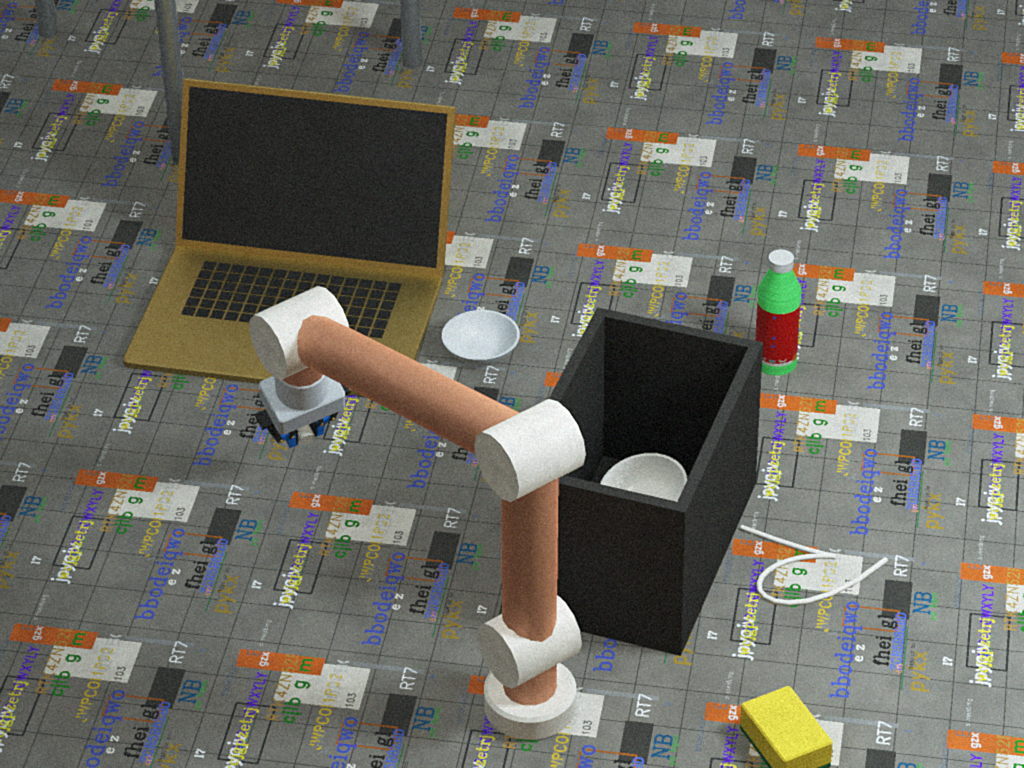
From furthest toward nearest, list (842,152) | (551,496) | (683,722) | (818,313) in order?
(842,152), (818,313), (683,722), (551,496)

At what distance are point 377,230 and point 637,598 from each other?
762 mm

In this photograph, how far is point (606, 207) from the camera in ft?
12.873

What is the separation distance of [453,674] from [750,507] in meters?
0.437

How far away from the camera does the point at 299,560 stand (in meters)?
3.419

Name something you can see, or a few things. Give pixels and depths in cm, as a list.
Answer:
- laptop [298,222]: 381.7 cm

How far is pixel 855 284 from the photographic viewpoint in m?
3.791

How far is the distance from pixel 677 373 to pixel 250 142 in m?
0.721

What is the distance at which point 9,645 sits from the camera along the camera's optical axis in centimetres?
332.1

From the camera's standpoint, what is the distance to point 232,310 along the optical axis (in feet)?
12.304

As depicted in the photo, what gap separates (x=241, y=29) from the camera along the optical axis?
426.0 cm

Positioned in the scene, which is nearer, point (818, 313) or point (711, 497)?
point (711, 497)

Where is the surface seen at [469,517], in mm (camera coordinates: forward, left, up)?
(3470, 50, -157)

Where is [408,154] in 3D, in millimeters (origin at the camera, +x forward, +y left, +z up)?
(3769, 133, 294)

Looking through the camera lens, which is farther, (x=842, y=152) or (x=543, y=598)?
(x=842, y=152)

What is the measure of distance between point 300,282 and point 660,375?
58.6cm

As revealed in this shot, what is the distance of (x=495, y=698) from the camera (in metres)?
3.200

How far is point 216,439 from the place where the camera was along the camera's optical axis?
3582 mm
